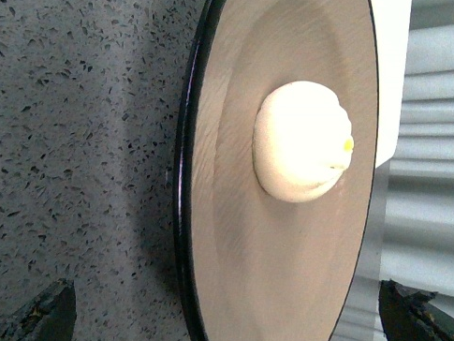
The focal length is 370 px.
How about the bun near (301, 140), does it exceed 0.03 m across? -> yes
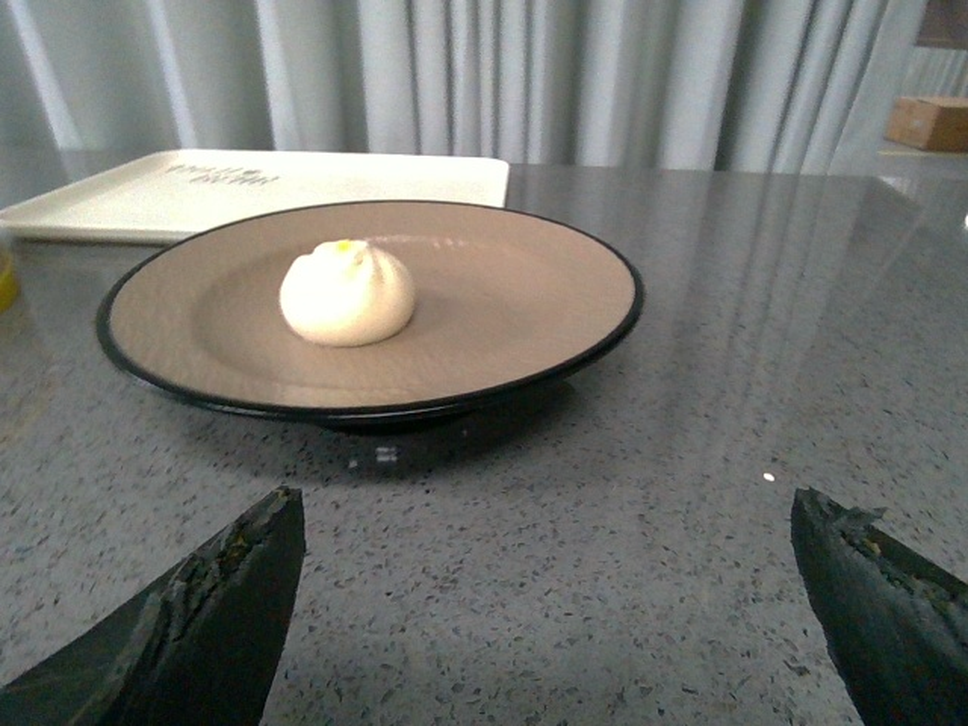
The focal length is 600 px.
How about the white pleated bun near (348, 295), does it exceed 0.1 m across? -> no
